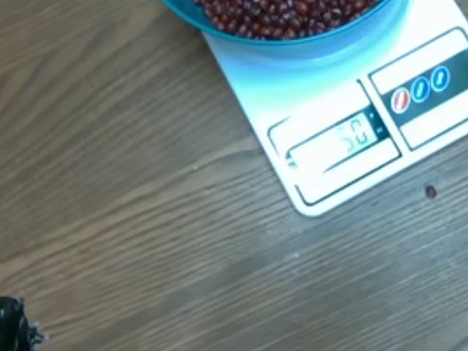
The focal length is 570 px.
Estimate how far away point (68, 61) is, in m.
0.40
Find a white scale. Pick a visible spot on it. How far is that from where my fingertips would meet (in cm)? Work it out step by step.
Where the fingertips would meet: at (302, 331), depth ≈ 9.5 cm
White scale: at (362, 105), depth ≈ 35.9 cm
Ahead = object depth − fingertip depth = 35.9 − 9.5 = 26.4 cm
Right of the fingertips ≈ 3.5 cm
Down from the fingertips ≈ -5.0 cm
Distance = √(ahead² + right² + down²) = √(26.4² + 3.5² + (-5.0)²) = 27.1 cm
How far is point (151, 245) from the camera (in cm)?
37.1
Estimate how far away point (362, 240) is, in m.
0.36
